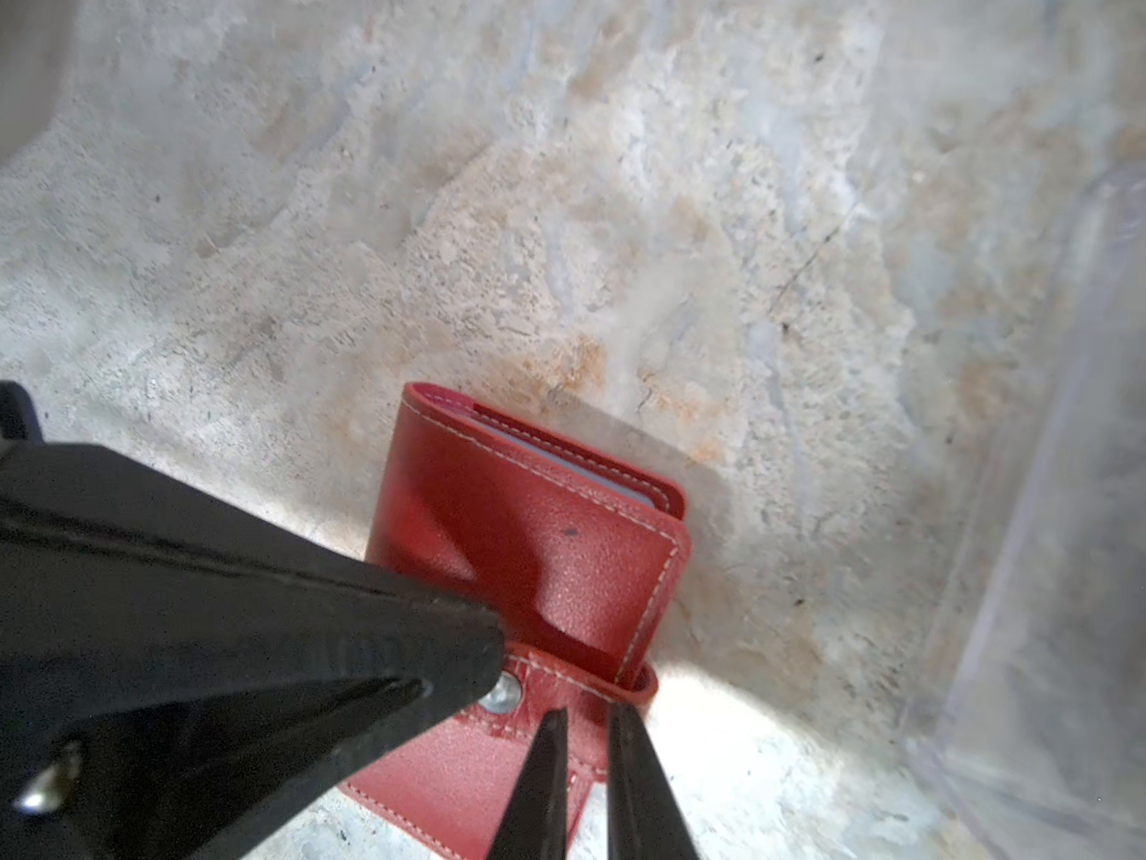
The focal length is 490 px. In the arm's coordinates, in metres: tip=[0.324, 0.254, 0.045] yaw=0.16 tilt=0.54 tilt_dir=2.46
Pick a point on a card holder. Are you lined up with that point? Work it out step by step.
Card holder: pixel (517, 517)
Going straight down, the gripper lands at: (600, 707)
Gap right in the picture ~ -0.019 m
Gap up in the picture ~ 0.037 m
Picture right, in the arm's axes = (cos(yaw), sin(yaw)) = (cos(0.16), sin(0.16)) = (0.987, 0.159)
Picture up, in the arm's axes = (-sin(yaw), cos(yaw)) = (-0.159, 0.987)
Move = gap right * picture right + gap up * picture up = -0.019 * (0.987, 0.159) + 0.037 * (-0.159, 0.987) = (-0.025, 0.033) m
New position = tip + move = (0.324, 0.254) + (-0.025, 0.033) = (0.299, 0.287) m
Length of the move = sqrt((-0.025)**2 + 0.033**2) = 0.041 m
Lined up (within 0.02 m)? 0.041 >= 0.02, so no
